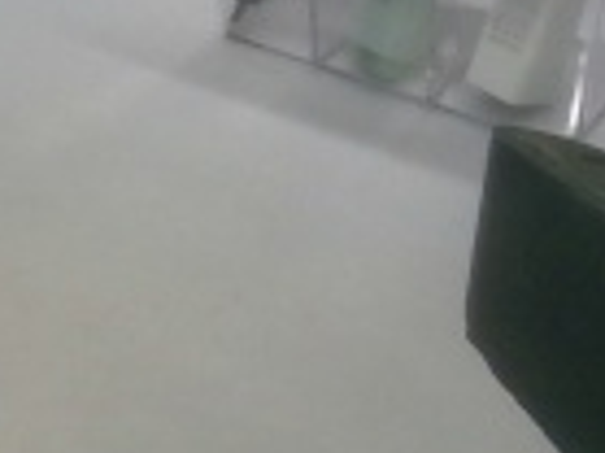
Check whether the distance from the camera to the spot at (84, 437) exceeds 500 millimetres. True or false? false
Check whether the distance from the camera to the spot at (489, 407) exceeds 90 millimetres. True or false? true
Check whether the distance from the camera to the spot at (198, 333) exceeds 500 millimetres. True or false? false
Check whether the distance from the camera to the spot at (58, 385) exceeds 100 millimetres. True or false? true
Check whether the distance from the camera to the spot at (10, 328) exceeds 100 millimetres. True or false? true
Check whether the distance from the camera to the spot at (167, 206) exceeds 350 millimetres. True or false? false
